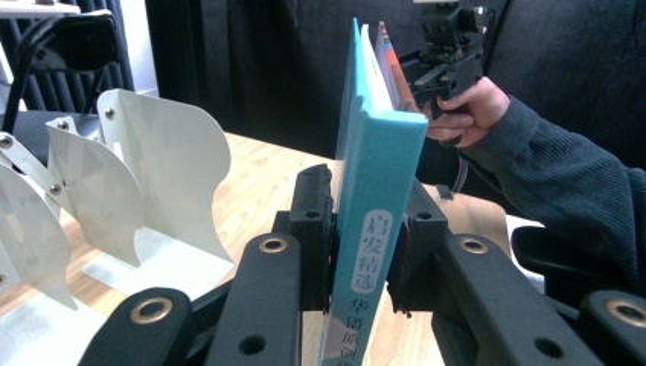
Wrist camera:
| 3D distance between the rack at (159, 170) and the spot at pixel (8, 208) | 0.125 meters. |
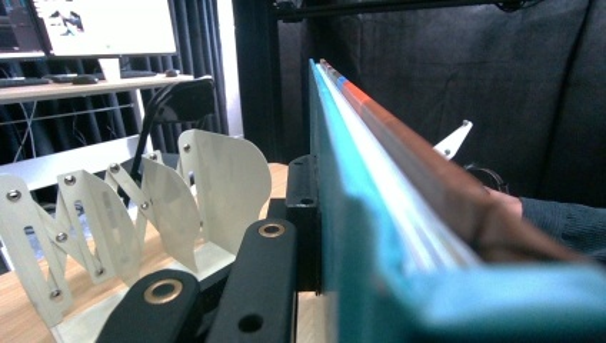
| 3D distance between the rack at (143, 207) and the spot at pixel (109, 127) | 1.879 meters. |
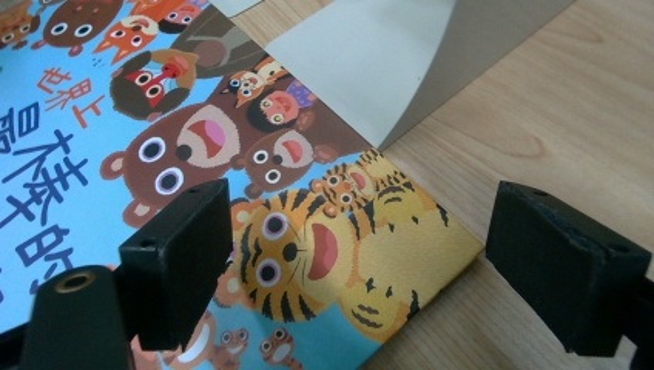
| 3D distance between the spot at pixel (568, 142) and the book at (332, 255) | 0.097 meters. |
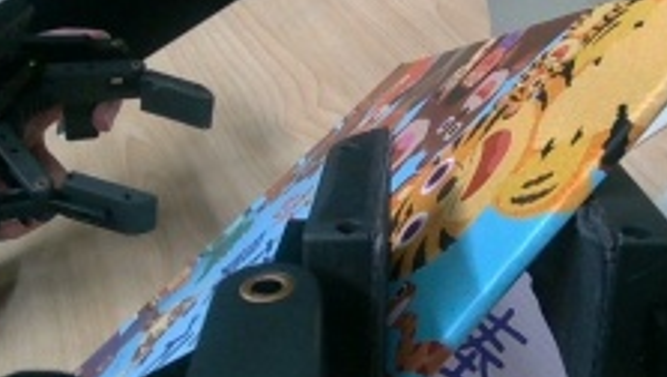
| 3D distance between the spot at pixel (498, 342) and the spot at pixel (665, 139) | 0.131 meters. |
